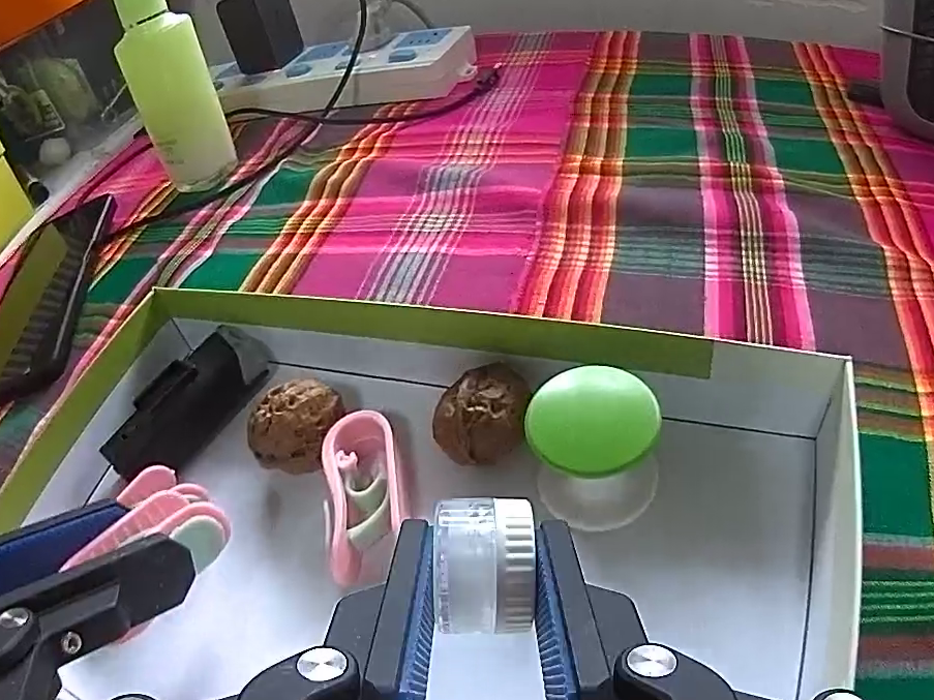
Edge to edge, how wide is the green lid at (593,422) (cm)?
3.3 cm
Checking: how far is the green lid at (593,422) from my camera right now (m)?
0.152 m
